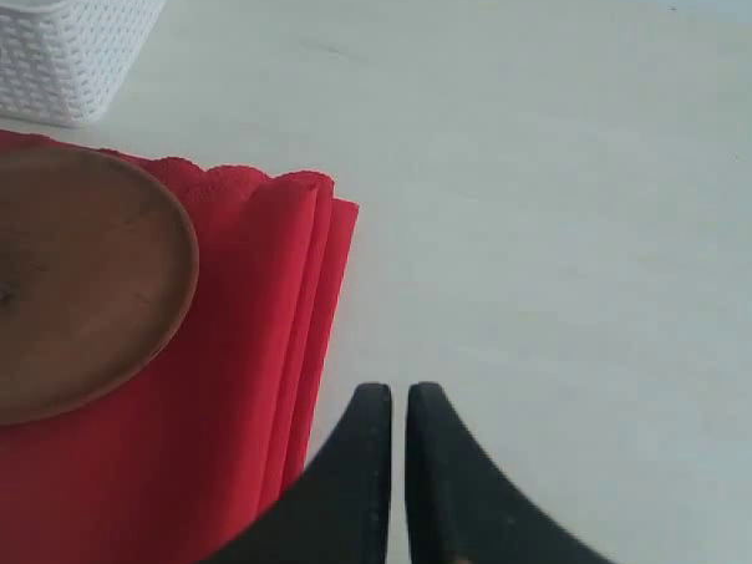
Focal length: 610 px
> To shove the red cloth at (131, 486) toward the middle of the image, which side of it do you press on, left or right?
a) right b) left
b
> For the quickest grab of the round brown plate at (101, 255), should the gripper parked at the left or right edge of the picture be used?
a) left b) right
a
